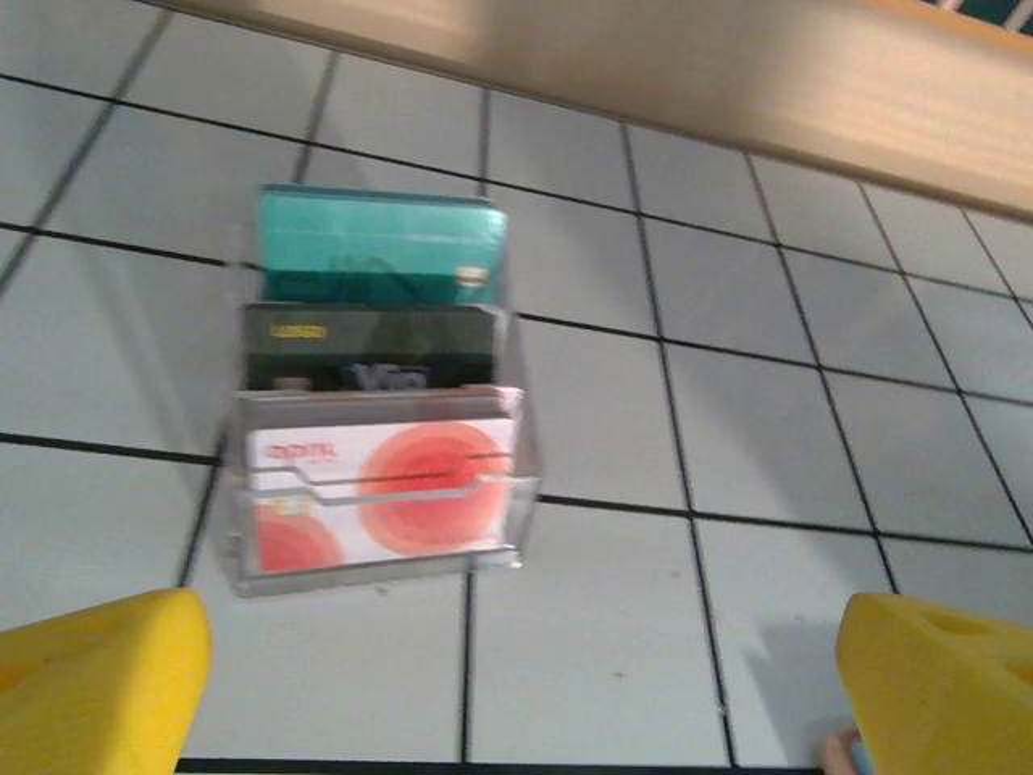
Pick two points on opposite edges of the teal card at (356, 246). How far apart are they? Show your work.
Physical span ≈ 9.2 cm
Opposite edges: (257, 241), (504, 254)
Span in pixels = √((504 - 257)² + (254 - 241)²) = 247 px
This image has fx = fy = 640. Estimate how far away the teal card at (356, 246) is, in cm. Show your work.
Distance = focal length × physical span / span in pixels = 640 × 9.2 / 247 = 23.8 cm
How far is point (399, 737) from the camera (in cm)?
20.7
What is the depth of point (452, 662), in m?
0.225
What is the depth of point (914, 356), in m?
0.392
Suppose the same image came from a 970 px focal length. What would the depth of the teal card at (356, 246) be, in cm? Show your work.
Distance = focal length × physical span / span in pixels = 970 × 9.2 / 247 = 36.1 cm
